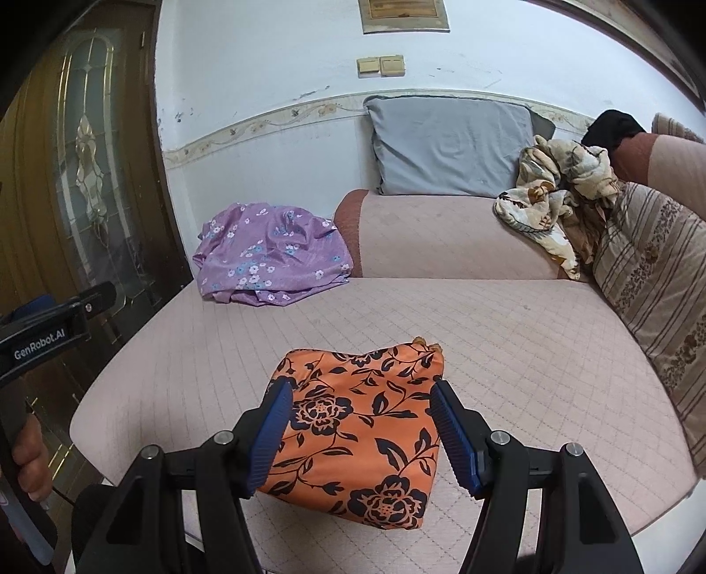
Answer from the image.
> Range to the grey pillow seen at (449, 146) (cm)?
roughly 72.8 centimetres
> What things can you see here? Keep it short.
Gripper, sofa, cushions, floral cloths, door, wall switches, part of a hand
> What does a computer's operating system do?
It manages the computer's hardware and lets other programs run on it.
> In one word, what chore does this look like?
Folding
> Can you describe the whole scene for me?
A gripper with two dark jaws is held over a wide, pale pink quilted seat in a room with worn white walls. Several patterned fabrics and a cushion are spread around the seat, with a neat piece of printed cloth right in front of the jaws. A dark wooden door with decorative glass stands on the left.
